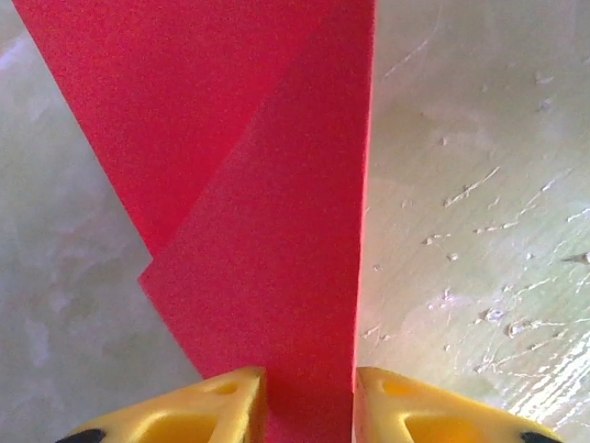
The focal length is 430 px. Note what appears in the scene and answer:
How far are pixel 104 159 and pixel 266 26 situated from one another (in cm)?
6.1

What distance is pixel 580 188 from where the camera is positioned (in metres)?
0.104

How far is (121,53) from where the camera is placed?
127mm

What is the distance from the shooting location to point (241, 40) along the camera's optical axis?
11.8 centimetres

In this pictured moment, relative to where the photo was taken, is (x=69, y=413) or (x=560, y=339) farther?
(x=69, y=413)

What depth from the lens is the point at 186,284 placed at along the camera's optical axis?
114 millimetres

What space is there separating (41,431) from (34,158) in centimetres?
8.4

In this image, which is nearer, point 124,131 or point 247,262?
point 247,262

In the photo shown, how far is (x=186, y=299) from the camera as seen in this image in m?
0.115

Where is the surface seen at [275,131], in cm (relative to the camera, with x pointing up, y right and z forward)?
(2.2, -0.5, 10.6)

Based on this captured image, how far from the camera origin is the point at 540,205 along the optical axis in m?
0.105

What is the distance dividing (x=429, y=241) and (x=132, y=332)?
8.8 centimetres

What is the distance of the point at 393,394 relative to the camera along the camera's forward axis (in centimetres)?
7.7

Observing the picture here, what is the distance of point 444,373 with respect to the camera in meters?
0.107

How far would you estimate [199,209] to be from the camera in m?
0.114

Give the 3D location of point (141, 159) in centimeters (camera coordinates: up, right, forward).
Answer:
(1.8, -4.4, 12.4)

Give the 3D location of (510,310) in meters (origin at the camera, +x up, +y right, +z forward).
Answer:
(-0.022, 0.053, 0.105)

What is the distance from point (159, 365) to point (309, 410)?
51mm

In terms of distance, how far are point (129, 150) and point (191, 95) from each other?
0.080 feet

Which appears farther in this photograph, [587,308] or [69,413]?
[69,413]

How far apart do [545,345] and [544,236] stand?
0.087 feet
